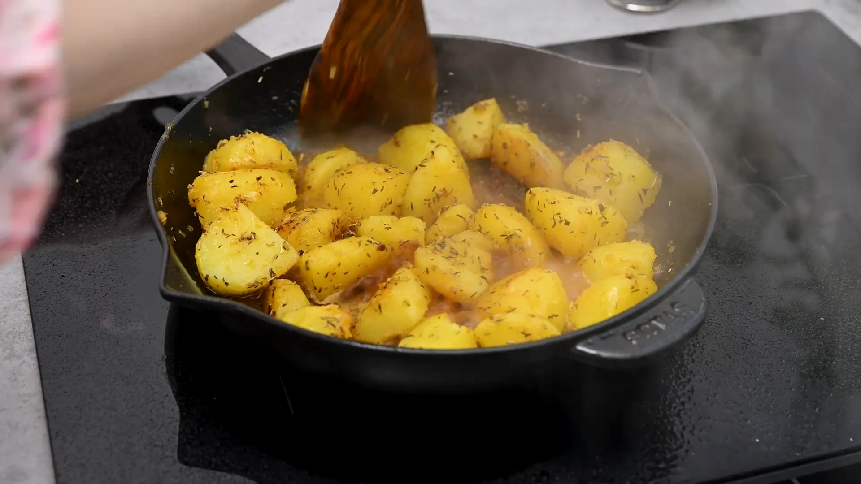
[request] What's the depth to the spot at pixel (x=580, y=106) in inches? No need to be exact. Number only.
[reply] 26
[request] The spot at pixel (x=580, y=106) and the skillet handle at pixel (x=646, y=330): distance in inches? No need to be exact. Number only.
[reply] 9
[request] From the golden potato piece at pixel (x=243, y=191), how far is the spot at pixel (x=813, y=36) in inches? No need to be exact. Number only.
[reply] 17
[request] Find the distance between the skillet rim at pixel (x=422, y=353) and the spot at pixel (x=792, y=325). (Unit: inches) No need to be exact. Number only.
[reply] 9
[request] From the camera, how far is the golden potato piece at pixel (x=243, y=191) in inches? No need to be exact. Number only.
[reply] 22
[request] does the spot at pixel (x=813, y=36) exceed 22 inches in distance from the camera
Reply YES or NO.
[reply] YES
